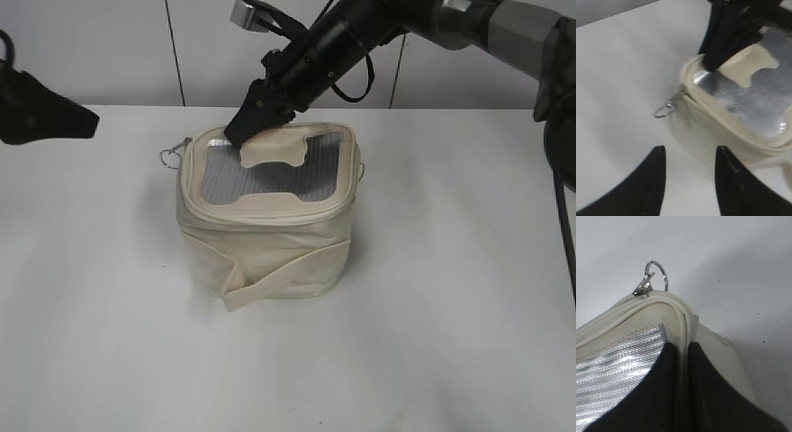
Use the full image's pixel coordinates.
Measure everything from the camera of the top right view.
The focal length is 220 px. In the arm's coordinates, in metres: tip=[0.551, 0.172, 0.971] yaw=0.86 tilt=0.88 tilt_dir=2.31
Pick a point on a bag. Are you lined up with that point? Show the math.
Bag: at (758, 95)
Where the gripper would land if lowered vertically: (663, 200)
Offset right in the image ≈ 0.097 m
Offset up in the image ≈ 0.108 m
Image right, in the arm's axes = (cos(yaw), sin(yaw)) = (cos(0.86), sin(0.86)) = (0.652, 0.758)
Image up, in the arm's axes = (-sin(yaw), cos(yaw)) = (-0.758, 0.652)
Move = offset right · image right + offset up · image up = 0.097 · (0.652, 0.758) + 0.108 · (-0.758, 0.652) = (-0.019, 0.144) m
New position = tip + move = (0.551, 0.172) + (-0.019, 0.144) = (0.532, 0.316) m
Length of the move = √((-0.019)² + 0.144²) = 0.145 m
Lined up (within 0.02 m)? 0.145 ≥ 0.02, so no
